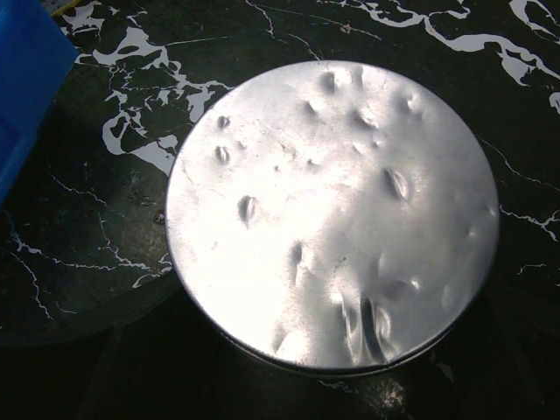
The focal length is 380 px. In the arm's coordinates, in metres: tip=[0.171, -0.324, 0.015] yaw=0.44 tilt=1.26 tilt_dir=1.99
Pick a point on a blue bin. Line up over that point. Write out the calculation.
Blue bin: at (24, 50)
Going straight down, the gripper lands at: (331, 258)
Offset right in the picture ≈ -0.111 m
Offset up in the picture ≈ 0.063 m
Picture right, in the arm's axes = (cos(yaw), sin(yaw)) = (cos(0.44), sin(0.44)) = (0.905, 0.426)
Picture up, in the arm's axes = (-sin(yaw), cos(yaw)) = (-0.426, 0.905)
Move = offset right * picture right + offset up * picture up = -0.111 * (0.905, 0.426) + 0.063 * (-0.426, 0.905) = (-0.127, 0.010) m
Target = tip + move = (0.171, -0.324) + (-0.127, 0.010) = (0.044, -0.314) m
Distance to move = sqrt((-0.127)^2 + 0.010^2) = 0.127 m
Lined up already (within 0.02 m)? 0.127 >= 0.02, so no
